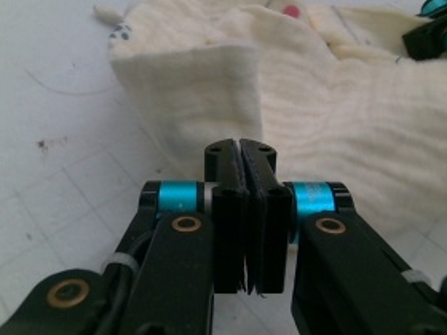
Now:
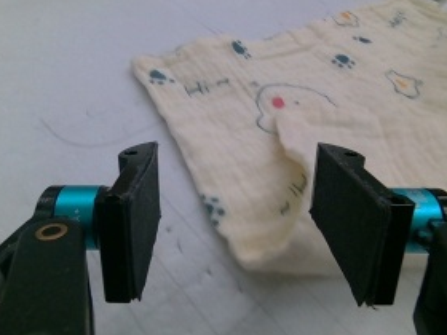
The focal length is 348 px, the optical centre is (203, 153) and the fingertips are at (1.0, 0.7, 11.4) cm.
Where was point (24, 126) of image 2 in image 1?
[8, 76]
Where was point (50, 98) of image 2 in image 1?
[34, 49]
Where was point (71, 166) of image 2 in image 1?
[58, 113]
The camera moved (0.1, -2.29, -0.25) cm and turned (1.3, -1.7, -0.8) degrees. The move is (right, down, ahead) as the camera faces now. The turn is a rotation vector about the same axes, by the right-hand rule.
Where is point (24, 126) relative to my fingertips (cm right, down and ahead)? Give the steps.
Same point in image 1: (8, 76)
Lens distortion: small
With the camera's turn undone = (8, 76) rotated by (-1.3, 1.7, 0.8) degrees = (23, 83)
Disparity in y = 83 - 126 = -43 px
Pixels from centre = 83 - 153 = -70 px
Depth = (focal length * move down - pixels from centre * move ahead) / disparity = (348 * (-2.29) - (-70) * (-0.25)) / (-43) = (-796.92 - 17.5) / (-43) = -814.42 / (-43) = 18.9 cm
Right of the camera = (x - centre x) * depth / focal length = (24 - 203) * 18.9 / 348 = -9.7 cm
Down from the camera = (y - centre y) * depth / focal length = (126 - 153) * 18.9 / 348 = -1.5 cm
From the fingertips = (right, down, depth) - fingertips = (-9.7, -1.5, 18.9) - (1.0, 0.7, 11.4) = (-10.7, -2.2, 7.5) cm
Between the fingers? no
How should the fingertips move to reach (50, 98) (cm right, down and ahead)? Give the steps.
Same point in image 1: (34, 49)
Lens distortion: small
With the camera's turn undone = (34, 49) rotated by (-1.3, 1.7, 0.8) degrees = (49, 57)
Disparity in y = 57 - 98 = -41 px
Pixels from centre = 57 - 153 = -96 px
Depth = (focal length * move down - pixels from centre * move ahead) / disparity = (348 * (-2.29) - (-96) * (-0.25)) / (-41) = (-796.92 - 24) / (-41) = -820.92 / (-41) = 20.0 cm
Right of the camera = (x - centre x) * depth / focal length = (50 - 203) * 20.0 / 348 = -8.8 cm
Down from the camera = (y - centre y) * depth / focal length = (98 - 153) * 20.0 / 348 = -3.2 cm
From the fingertips = (right, down, depth) - fingertips = (-8.8, -3.2, 20.0) - (1.0, 0.7, 11.4) = (-9.8, -3.9, 8.6) cm
Between the fingers? no
